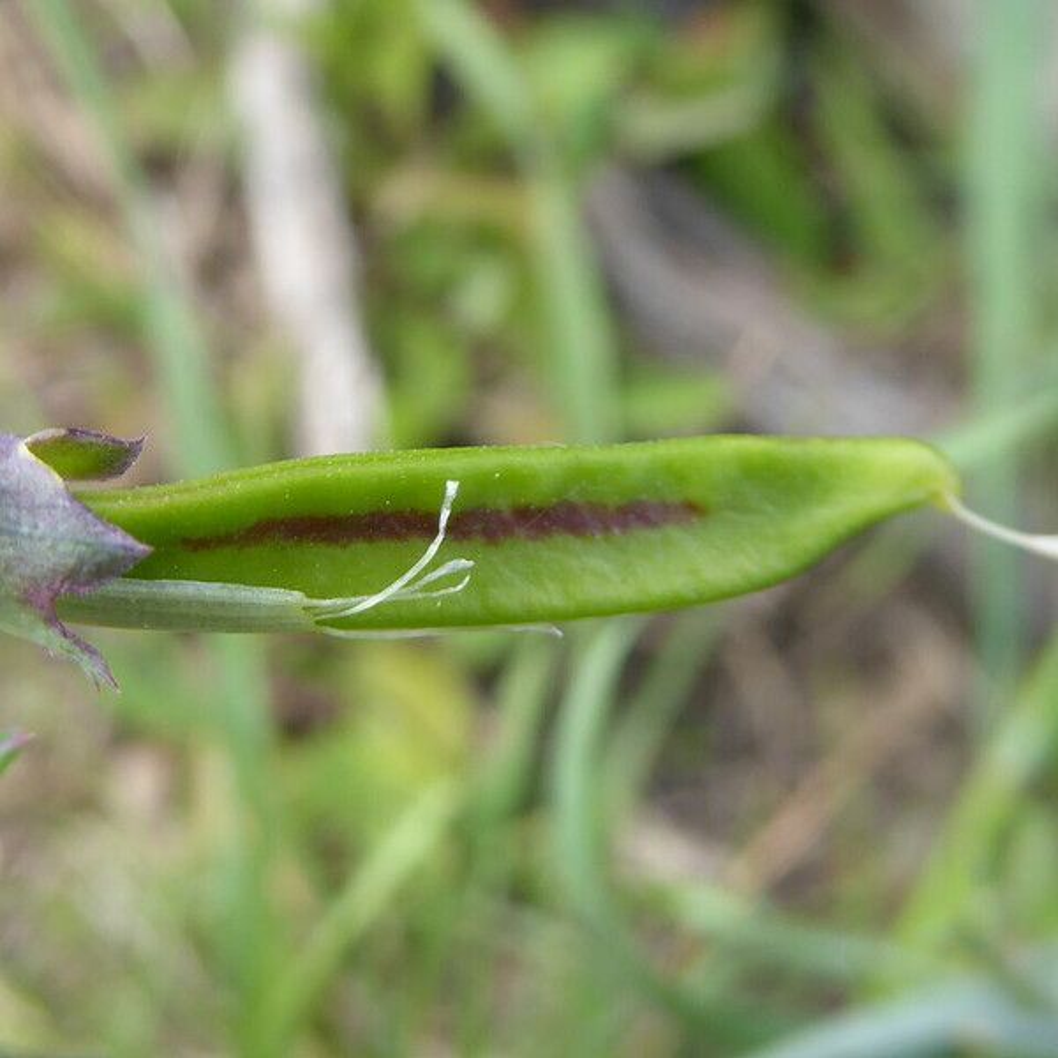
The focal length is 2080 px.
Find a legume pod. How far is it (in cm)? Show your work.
Location: (498, 535)
Endpoints: (60, 605), (956, 485)
Span in pixels = sqrt((956 - 60)**2 + (605 - 485)**2) = 904 px
Real span ~ 3.1 cm
Depth = focal length * real span / span in pixels = 2080 * 3.1 / 904 = 7.1 cm
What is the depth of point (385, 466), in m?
0.069
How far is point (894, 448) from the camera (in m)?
0.073
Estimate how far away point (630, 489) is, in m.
0.073
